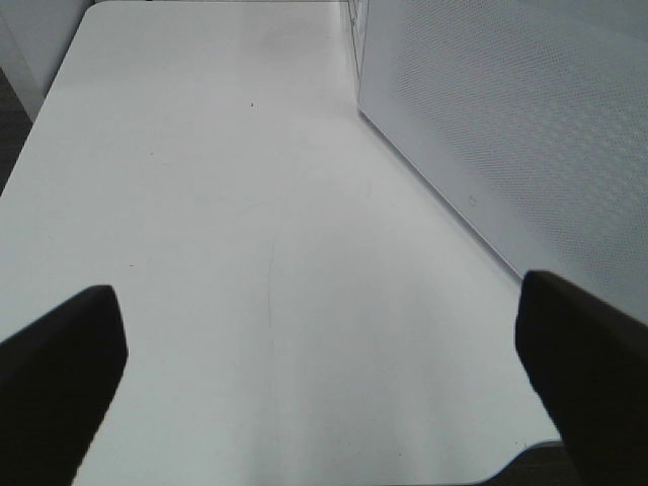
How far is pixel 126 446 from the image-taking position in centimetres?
33.9

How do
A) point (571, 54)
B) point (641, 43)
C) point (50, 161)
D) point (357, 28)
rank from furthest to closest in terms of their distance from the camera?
1. point (357, 28)
2. point (50, 161)
3. point (571, 54)
4. point (641, 43)

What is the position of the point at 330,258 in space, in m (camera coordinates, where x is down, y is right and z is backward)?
(0.033, 0.007, -0.438)

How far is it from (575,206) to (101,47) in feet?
1.897

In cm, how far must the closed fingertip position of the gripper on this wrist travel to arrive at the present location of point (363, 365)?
26.9

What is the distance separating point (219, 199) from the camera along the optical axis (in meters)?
0.478

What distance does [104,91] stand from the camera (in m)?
0.580

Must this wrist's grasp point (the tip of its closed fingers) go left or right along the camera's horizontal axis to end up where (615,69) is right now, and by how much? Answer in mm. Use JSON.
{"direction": "right", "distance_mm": 157}

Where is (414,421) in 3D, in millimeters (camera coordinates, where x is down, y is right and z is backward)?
(140, 65, -352)

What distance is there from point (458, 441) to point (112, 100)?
1.612 ft

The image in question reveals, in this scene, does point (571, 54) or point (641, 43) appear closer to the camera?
point (641, 43)

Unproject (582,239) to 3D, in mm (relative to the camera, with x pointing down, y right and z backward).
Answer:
(12, 173, -335)

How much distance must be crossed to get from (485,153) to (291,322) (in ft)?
0.665

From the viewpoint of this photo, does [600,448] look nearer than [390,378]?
Yes

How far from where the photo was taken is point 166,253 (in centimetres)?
43.8

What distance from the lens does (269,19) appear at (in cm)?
68.5

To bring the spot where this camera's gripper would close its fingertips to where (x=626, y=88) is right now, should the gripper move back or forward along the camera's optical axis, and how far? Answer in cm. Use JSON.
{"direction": "forward", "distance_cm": 14.9}

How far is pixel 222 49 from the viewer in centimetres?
63.9

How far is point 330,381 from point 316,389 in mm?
12

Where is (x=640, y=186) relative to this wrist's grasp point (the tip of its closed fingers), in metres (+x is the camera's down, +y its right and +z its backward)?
(-0.051, 0.179, -0.163)

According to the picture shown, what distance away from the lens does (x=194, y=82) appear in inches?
23.38

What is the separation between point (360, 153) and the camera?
1.713 feet

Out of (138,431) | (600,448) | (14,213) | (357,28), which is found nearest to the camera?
(600,448)

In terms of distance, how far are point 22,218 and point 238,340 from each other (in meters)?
0.240

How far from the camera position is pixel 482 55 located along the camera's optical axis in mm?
356

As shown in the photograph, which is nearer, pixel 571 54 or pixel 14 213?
pixel 571 54

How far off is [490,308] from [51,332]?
0.371 meters
